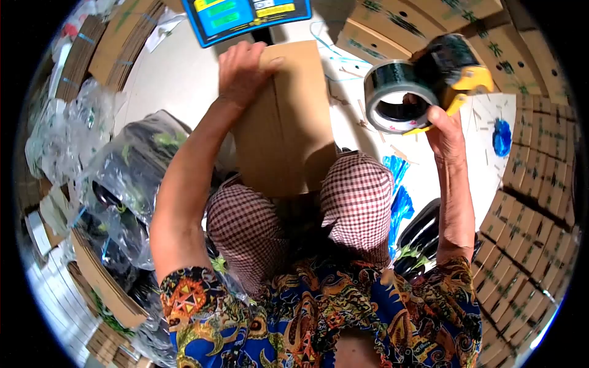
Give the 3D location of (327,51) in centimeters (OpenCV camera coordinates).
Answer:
(9.9, -47.9, 54.2)

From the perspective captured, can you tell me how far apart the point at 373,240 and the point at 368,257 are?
60 millimetres

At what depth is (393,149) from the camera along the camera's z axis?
2.078 feet

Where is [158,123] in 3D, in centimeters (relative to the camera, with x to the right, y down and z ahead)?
(-46.4, -20.5, 46.3)

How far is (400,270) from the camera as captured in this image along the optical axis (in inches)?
27.85

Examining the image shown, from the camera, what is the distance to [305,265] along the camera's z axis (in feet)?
1.07

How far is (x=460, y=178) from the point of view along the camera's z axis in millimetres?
210

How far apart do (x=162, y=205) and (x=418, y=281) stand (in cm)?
39.5

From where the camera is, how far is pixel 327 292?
9.69 inches

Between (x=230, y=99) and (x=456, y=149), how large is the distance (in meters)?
0.34

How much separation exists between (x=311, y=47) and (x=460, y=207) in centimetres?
38.5

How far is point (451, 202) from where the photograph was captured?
0.24 meters

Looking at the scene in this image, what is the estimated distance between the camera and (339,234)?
27.7 cm

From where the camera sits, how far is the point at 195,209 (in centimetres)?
22.2

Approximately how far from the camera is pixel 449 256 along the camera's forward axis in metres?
0.24

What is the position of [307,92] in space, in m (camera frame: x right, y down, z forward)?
(0.014, -0.165, 0.303)
